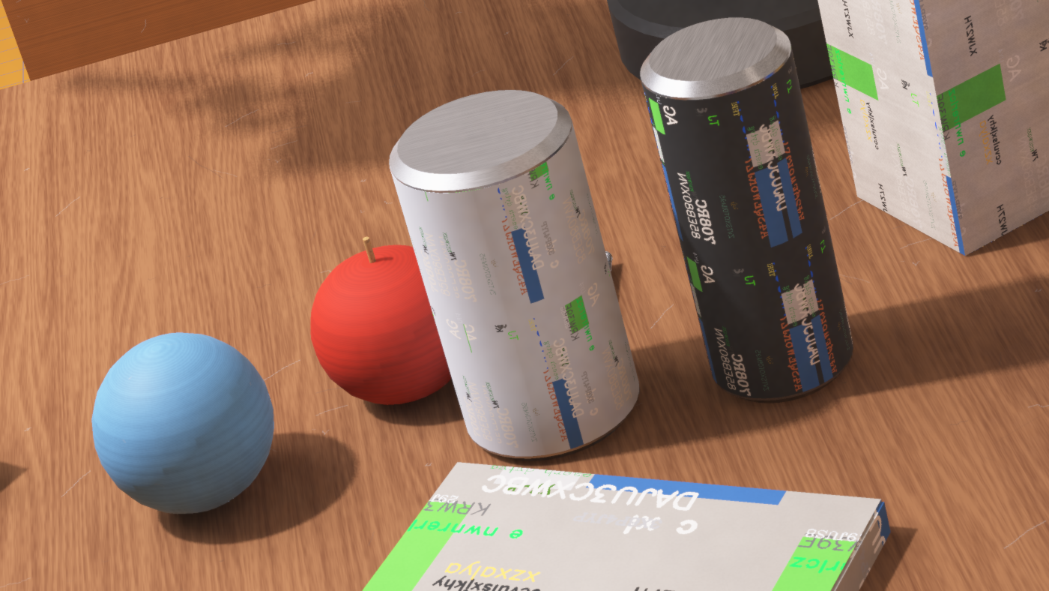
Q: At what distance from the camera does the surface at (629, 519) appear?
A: around 979 mm
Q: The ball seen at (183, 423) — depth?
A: around 1028 mm
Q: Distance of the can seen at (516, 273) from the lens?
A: around 1001 mm
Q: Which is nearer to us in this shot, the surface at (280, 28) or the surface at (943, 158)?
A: the surface at (943, 158)
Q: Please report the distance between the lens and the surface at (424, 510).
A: around 1012 mm
